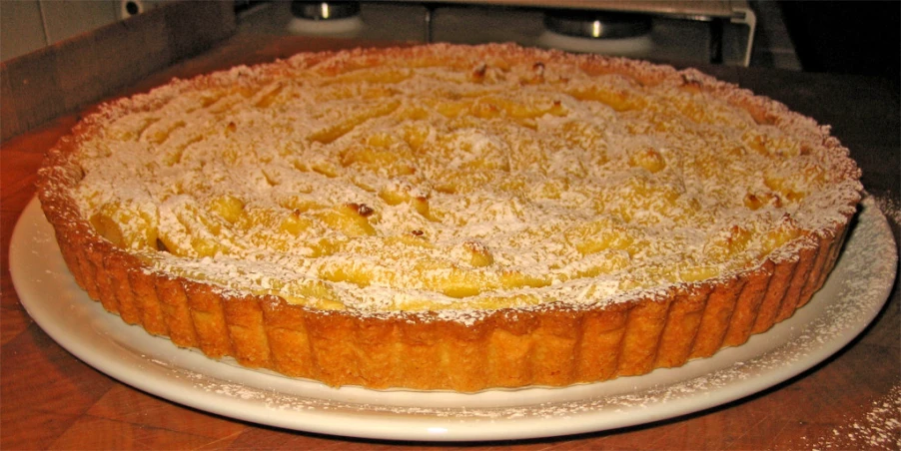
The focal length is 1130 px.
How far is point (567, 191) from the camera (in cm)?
39.9
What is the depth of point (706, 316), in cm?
34.9
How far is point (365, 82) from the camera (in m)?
0.483
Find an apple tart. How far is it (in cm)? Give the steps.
Location: (452, 218)
Edges: (45, 212), (854, 212)
Size in pixels = 854 - 45 = 809 px
Real size ≈ 27.5 cm
Distance from the camera = focal length * real size / size in pixels = 1130 * 27.5 / 809 = 38.4 cm
